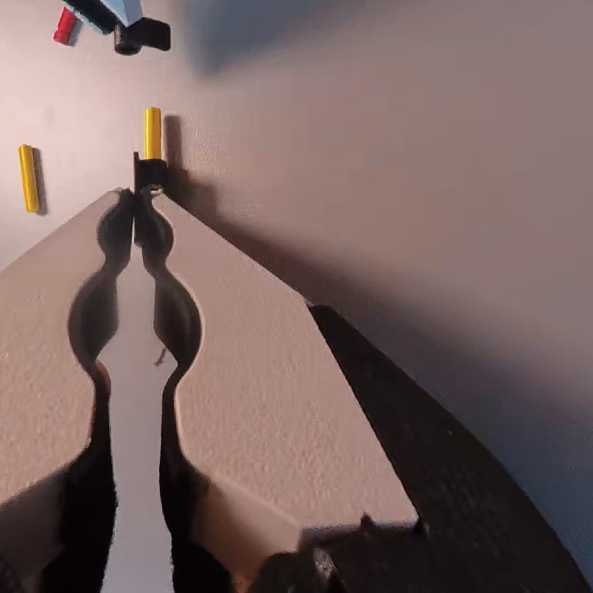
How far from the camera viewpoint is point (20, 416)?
0.234 feet

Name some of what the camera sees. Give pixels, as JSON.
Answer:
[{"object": "small black connector", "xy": [150, 173]}]

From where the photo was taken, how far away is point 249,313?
3.79 inches

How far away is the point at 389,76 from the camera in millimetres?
138

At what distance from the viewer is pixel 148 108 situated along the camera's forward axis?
16.3cm
